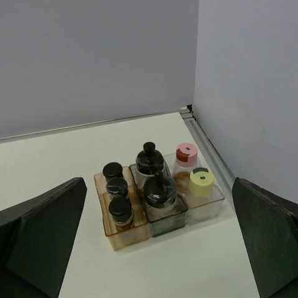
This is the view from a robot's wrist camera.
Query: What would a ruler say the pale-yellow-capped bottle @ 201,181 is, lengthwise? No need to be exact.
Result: About 8 cm.
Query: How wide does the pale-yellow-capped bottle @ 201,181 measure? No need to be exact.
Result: About 5 cm.
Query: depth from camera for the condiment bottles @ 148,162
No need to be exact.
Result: About 50 cm.
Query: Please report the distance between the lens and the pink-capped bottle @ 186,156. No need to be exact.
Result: About 51 cm.
